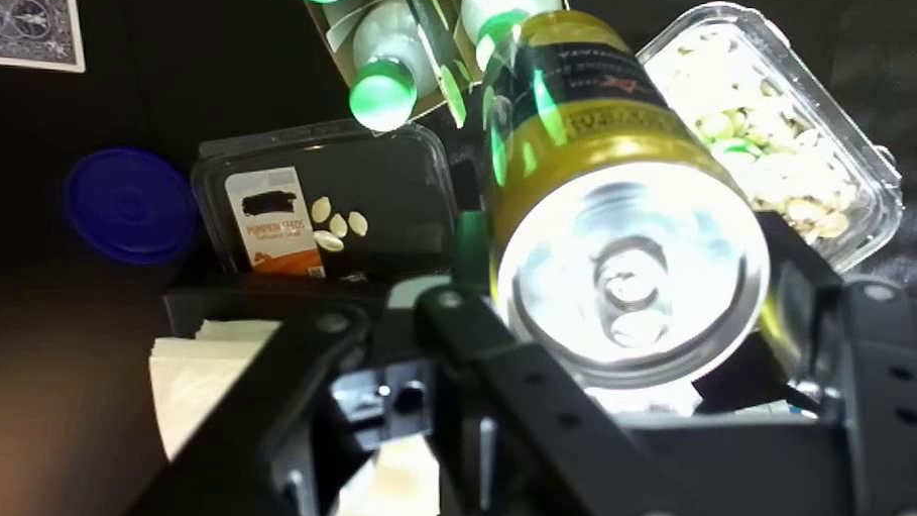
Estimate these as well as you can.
**Does the blue lid @ (129, 204) come in narrower than 0.038 metres? Return JSON.**
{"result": false}

**For the playing card @ (3, 4) to end up at the can @ (631, 249), does it shift right or left? Return JSON.**
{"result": "right"}

**Which side of the blue lid @ (129, 204) is the can @ (631, 249) on in the image, left or right? Return JSON.**
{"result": "right"}

**Would a robot that picked up the playing card @ (3, 4) and carried it to the can @ (631, 249) need to move it farther from the camera or closer to the camera? Return JSON.**
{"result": "closer"}

**To get the playing card @ (3, 4) to the can @ (631, 249), which way does it have to go in the frame: down or up? Return JSON.**
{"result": "down"}

**Would a robot that picked up the can @ (631, 249) and carried it to the blue lid @ (129, 204) need to move it farther from the camera or closer to the camera? Return JSON.**
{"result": "farther"}

